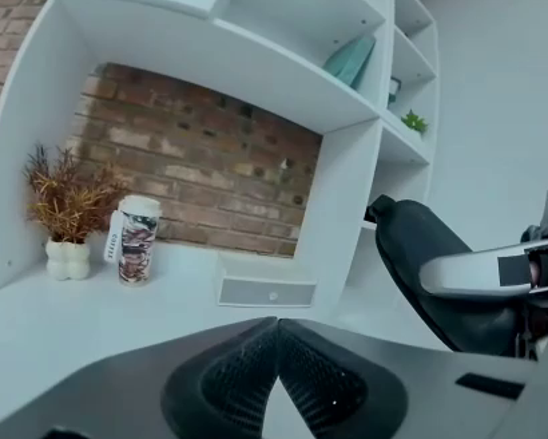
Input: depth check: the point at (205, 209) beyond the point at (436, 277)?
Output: yep
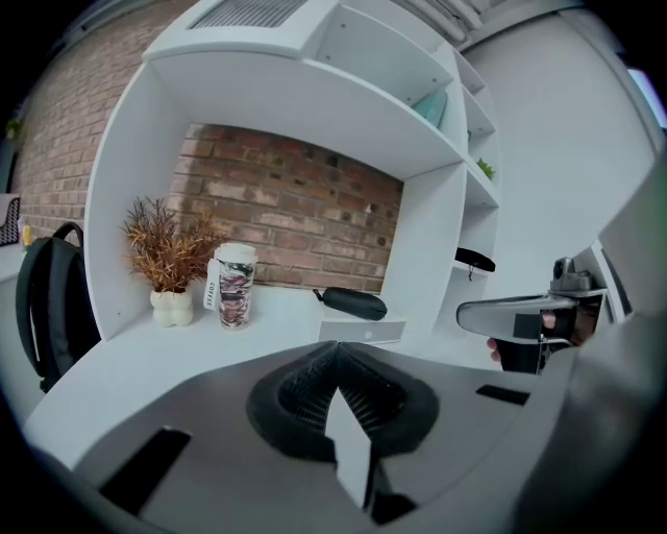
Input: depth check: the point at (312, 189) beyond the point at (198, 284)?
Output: yep
